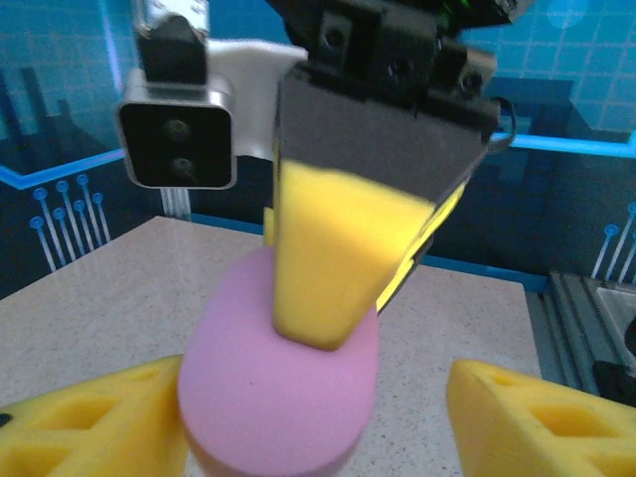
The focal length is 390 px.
Prompt: Depth of the point at (54,409) from the viewer?
A. 0.01 meters B. 0.02 meters C. 0.06 meters D. 0.04 meters
Response: C

Prompt: Depth of the point at (478,151) from the viewer?
A. 0.09 meters B. 0.15 meters C. 0.24 meters D. 0.06 meters
Response: A

Prompt: Depth of the point at (202,175) from the viewer?
A. 0.32 meters B. 0.16 meters
Response: B

Prompt: Depth of the point at (184,122) from the viewer?
A. 0.35 meters B. 0.14 meters C. 0.22 meters
Response: B

Prompt: Depth of the point at (580,290) from the viewer?
A. 0.58 meters B. 1.10 meters
Response: A

Prompt: Depth of the point at (387,252) from the viewer?
A. 0.08 meters B. 0.16 meters C. 0.11 meters
Response: A

Prompt: Range to the point at (281,154)?
A. 0.35 meters B. 0.17 meters C. 0.08 meters D. 0.04 meters
Response: C

Prompt: Please estimate how far the point at (54,409) lies from the point at (478,151).
A. 0.10 meters B. 0.47 meters C. 0.17 meters D. 0.28 meters
Response: A

